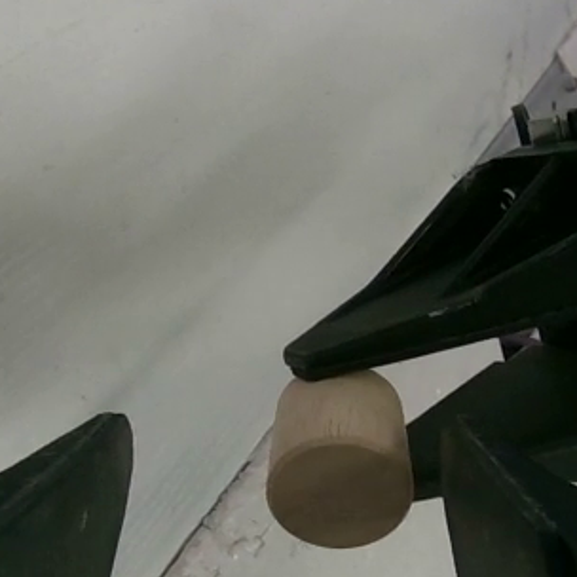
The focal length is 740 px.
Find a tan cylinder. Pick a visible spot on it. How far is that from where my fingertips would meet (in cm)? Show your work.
Where the fingertips would meet: pixel (278, 466), depth ≈ 14.8 cm
Tan cylinder: pixel (342, 458), depth ≈ 15.3 cm
Forward = object depth − fingertip depth = 15.3 − 14.8 = 0.5 cm
Right of the fingertips ≈ 1.3 cm
Down from the fingertips ≈ -0.1 cm
Total distance = √(forward² + right² + down²) = √(0.5² + 1.3² + (-0.1)²) = 1.4 cm
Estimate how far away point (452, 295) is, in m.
0.172
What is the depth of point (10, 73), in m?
0.260
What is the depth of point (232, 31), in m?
0.334
